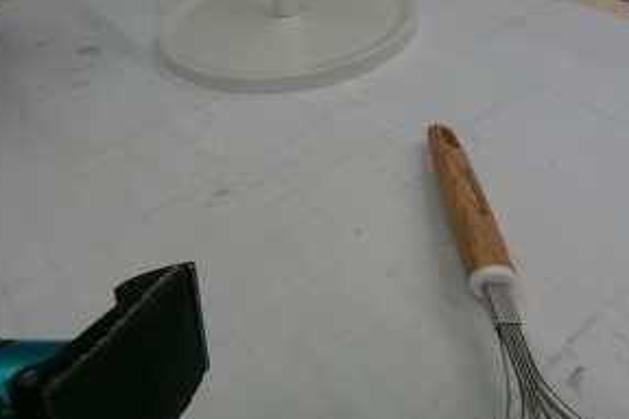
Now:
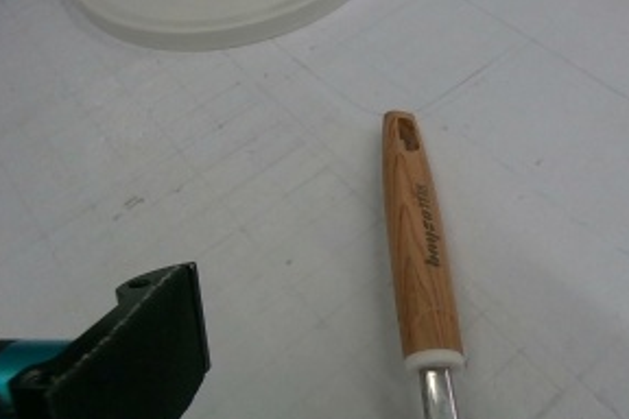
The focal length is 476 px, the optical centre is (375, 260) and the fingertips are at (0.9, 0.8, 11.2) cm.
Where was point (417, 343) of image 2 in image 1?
[479, 263]
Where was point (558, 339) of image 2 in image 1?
[588, 277]
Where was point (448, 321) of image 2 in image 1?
[502, 250]
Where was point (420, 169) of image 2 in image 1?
[463, 158]
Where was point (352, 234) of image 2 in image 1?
[409, 211]
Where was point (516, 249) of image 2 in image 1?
[545, 218]
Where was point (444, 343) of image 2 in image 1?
[501, 262]
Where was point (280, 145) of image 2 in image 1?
[343, 153]
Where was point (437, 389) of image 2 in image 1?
[499, 296]
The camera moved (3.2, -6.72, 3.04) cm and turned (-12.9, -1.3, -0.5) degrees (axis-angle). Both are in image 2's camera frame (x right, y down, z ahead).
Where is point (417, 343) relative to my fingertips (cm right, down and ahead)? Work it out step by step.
Match in image 1: (479, 263)
Lens distortion: small
Without the rotation = (479, 263) rotated by (12.9, 1.3, 0.5) degrees = (494, 155)
Parallax in y = 155 − 343 = -188 px
Pixels from centre = 155 − 260 = -105 px
Depth = (focal length × move down − pixels from centre × move ahead) / parallax = (476 × (-6.72) − (-105) × 3.04) / (-188) = (-3198.72 − (-319.2)) / (-188) = -2879.52 / (-188) = 15.3 cm
Right of the camera = (x − centre x) × depth / focal length = (417 − 375) × 15.3 / 476 = 1.4 cm
Down from the camera = (y − centre y) × depth / focal length = (343 − 260) × 15.3 / 476 = 2.7 cm
Offset = (right, down, depth) − fingertips = (1.4, 2.7, 15.3) − (0.9, 0.8, 11.2) = (0.5, 1.9, 4.1) cm
Would closing now pinch that exact spot? no
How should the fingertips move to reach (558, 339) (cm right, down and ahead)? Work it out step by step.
Match in image 1: (588, 277)
Lens distortion: small
Without the rotation = (588, 277) rotated by (12.9, 1.3, 0.5) degrees = (605, 170)
Parallax in y = 170 − 339 = -169 px
Pixels from centre = 170 − 260 = -90 px
Depth = (focal length × move down − pixels from centre × move ahead) / parallax = (476 × (-6.72) − (-90) × 3.04) / (-169) = (-3198.72 − (-273.6)) / (-169) = -2925.12 / (-169) = 17.3 cm
Right of the camera = (x − centre x) × depth / focal length = (558 − 375) × 17.3 / 476 = 6.7 cm
Down from the camera = (y − centre y) × depth / focal length = (339 − 260) × 17.3 / 476 = 2.9 cm
Offset = (right, down, depth) − fingertips = (6.7, 2.9, 17.3) − (0.9, 0.8, 11.2) = (5.8, 2.1, 6.1) cm
Would closing now pinch that exact spot? no
